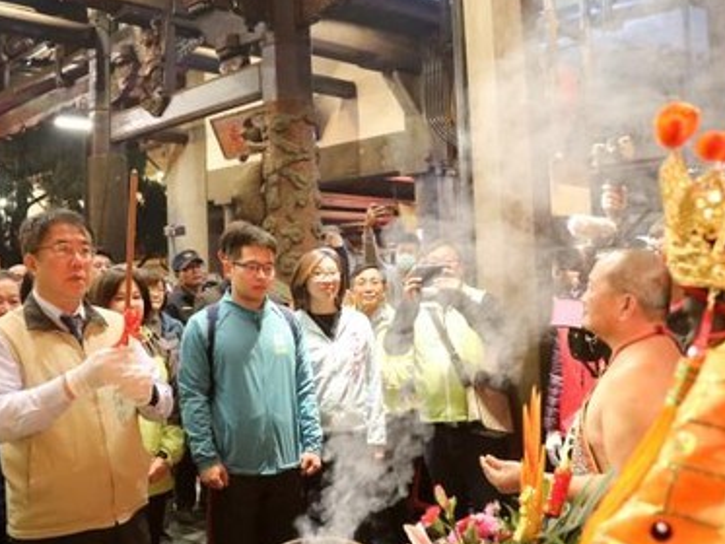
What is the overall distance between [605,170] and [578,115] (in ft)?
1.84

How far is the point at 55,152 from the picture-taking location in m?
12.6

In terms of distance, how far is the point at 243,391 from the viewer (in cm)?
380

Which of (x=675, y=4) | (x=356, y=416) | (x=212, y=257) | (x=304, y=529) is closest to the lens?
(x=304, y=529)

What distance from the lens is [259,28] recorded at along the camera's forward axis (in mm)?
5775

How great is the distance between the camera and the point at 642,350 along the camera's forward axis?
233 cm

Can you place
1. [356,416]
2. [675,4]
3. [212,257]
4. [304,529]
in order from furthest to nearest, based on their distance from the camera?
[212,257] → [675,4] → [356,416] → [304,529]

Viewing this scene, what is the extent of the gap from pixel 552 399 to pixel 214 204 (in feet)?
28.1

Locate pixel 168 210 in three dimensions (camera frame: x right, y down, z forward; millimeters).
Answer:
(-3399, -1070, 12338)

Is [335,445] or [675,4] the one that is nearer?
[335,445]

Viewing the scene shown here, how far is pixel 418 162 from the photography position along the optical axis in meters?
9.33

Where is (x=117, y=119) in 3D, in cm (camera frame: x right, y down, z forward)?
(-264, -164, 752)

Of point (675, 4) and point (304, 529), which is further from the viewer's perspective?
point (675, 4)

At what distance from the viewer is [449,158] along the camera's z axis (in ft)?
29.2

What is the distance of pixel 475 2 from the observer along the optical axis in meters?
4.30

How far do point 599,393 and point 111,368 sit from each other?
162 centimetres

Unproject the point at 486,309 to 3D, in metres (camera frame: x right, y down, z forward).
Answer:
(0.76, 0.23, 4.60)

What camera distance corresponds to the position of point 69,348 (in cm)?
288

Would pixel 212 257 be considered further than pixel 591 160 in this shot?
Yes

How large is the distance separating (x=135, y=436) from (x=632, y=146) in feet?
17.6

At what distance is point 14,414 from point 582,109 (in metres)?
5.71

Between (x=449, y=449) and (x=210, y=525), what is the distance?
5.77ft

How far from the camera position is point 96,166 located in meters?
7.57
